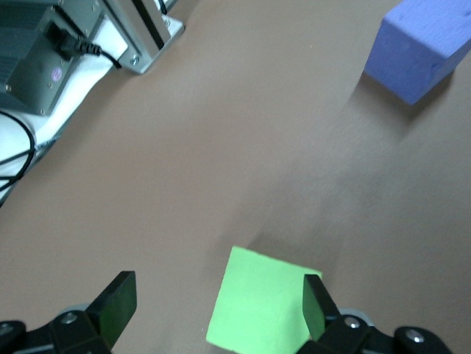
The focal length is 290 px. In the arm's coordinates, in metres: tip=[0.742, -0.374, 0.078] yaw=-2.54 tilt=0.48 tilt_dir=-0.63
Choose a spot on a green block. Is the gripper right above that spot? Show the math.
Green block: at (257, 318)
Spot straight below the gripper: (227, 288)
Error right in the image ≈ 0.018 m
Error up in the image ≈ -0.017 m
Image right, in the arm's axes = (cos(yaw), sin(yaw)) = (cos(-2.54), sin(-2.54)) = (-0.824, -0.566)
Image up, in the arm's axes = (-sin(yaw), cos(yaw)) = (0.566, -0.824)
Move = error right × image right + error up × image up = 0.018 × (-0.824, -0.566) + (-0.017) × (0.566, -0.824) = (-0.024, 0.004) m
Goal = tip + move = (0.742, -0.374) + (-0.024, 0.004) = (0.718, -0.370) m
Distance to move = √((-0.024)² + 0.004²) = 0.024 m
Lined up (within 0.02 m)? 0.024 ≥ 0.02, so no
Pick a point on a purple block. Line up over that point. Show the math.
Purple block: at (422, 40)
Spot straight below the gripper: (227, 288)
Error right in the image ≈ 0.154 m
Error up in the image ≈ 0.173 m
Image right, in the arm's axes = (cos(yaw), sin(yaw)) = (cos(-2.54), sin(-2.54)) = (-0.824, -0.566)
Image up, in the arm's axes = (-sin(yaw), cos(yaw)) = (0.566, -0.824)
Move = error right × image right + error up × image up = 0.154 × (-0.824, -0.566) + 0.173 × (0.566, -0.824) = (-0.029, -0.230) m
Goal = tip + move = (0.742, -0.374) + (-0.029, -0.230) = (0.713, -0.604) m
Distance to move = √((-0.029)² + (-0.230)²) = 0.232 m
Lined up before moving (within 0.02 m)? 0.232 ≥ 0.02, so no
